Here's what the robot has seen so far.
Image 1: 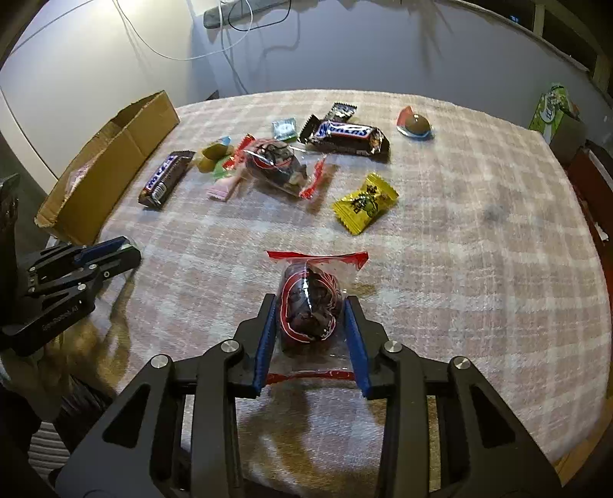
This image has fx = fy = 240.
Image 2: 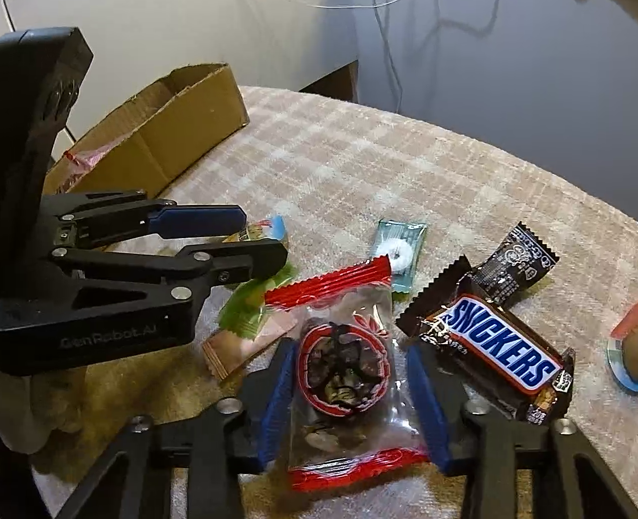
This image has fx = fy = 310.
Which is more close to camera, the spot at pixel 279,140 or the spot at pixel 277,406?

the spot at pixel 277,406

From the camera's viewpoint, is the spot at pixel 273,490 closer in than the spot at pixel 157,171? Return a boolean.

true

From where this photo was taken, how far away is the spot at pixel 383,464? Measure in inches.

around 3 inches

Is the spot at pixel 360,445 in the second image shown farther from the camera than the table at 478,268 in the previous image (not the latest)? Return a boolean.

false

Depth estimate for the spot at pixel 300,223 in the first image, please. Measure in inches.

around 7 inches

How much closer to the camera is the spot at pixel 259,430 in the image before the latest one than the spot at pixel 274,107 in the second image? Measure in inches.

7 inches

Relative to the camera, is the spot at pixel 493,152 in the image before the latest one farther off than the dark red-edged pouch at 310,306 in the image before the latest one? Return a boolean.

true

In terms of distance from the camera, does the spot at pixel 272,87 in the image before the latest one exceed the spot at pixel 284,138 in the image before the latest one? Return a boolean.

true

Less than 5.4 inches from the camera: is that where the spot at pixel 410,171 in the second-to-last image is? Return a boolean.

false

